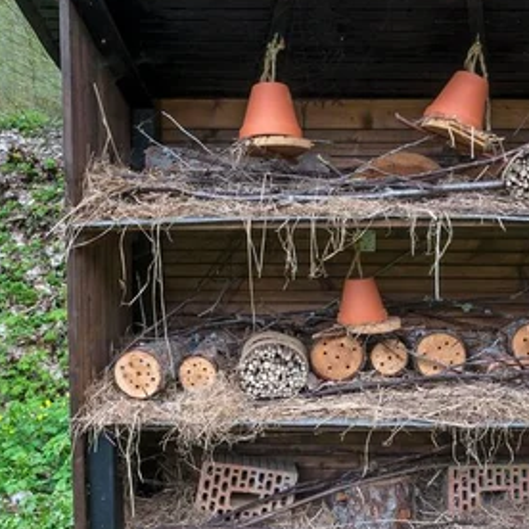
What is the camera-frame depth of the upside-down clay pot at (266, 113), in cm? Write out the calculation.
Opposite edges: (239, 132), (302, 132)
Real size across the line of sight: about 24.8 cm
Size in the image = 302 - 239 = 63 px
Focal length: about 620 px
Depth = focal length * real size / size in the image = 620 * 24.8 / 63 = 244.1 cm
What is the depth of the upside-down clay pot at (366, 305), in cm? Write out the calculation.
Opposite edges: (337, 314), (388, 314)
Real size across the line of sight: about 21.0 cm
Size in the image = 388 - 337 = 51 px
Depth = focal length * real size / size in the image = 620 * 21.0 / 51 = 255.3 cm
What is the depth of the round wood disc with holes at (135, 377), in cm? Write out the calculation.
Opposite edges: (139, 348), (139, 399)
Real size across the line of sight: about 19.5 cm
Size in the image = 399 - 348 = 51 px
Depth = focal length * real size / size in the image = 620 * 19.5 / 51 = 237.1 cm
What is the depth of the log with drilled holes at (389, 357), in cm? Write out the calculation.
Opposite edges: (369, 357), (409, 357)
Real size across the line of sight: about 16.7 cm
Size in the image = 409 - 369 = 40 px
Depth = focal length * real size / size in the image = 620 * 16.7 / 40 = 258.9 cm
